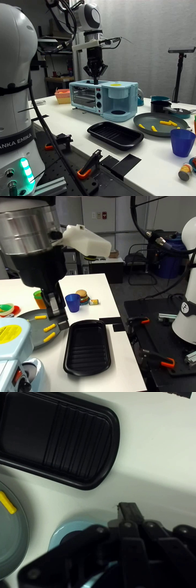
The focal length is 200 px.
please estimate depth for the surface at column 44, row 540
(in centimeters) Return JSON.
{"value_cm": 43.2}

Work out how far the surface at column 162, row 485 is from the camera's viewpoint. (in centimeters) Return JSON.
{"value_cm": 39.7}

please estimate depth for the surface at column 68, row 517
(in centimeters) Return JSON.
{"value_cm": 41.8}

What distance is the surface at column 61, row 421 from the camera at? (in centimeters) Return JSON.
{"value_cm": 37.8}

Tell me the distance between the camera and the surface at column 166, row 525. (in centimeters) Return JSON.
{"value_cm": 41.3}

